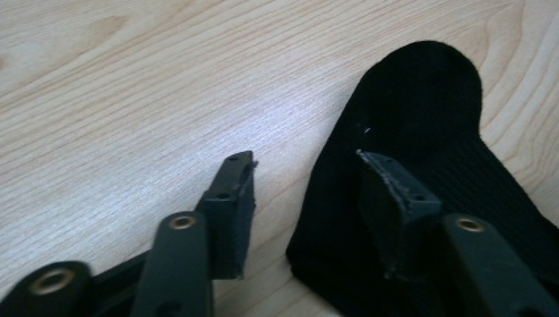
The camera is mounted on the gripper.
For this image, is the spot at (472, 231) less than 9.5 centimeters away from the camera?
Yes

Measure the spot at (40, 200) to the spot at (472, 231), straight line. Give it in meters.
0.129 meters

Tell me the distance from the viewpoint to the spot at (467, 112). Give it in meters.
0.114 meters

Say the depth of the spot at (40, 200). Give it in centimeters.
9.8 centimeters

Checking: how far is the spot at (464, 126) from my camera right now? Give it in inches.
4.5 inches

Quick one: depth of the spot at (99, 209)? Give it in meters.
0.100 meters

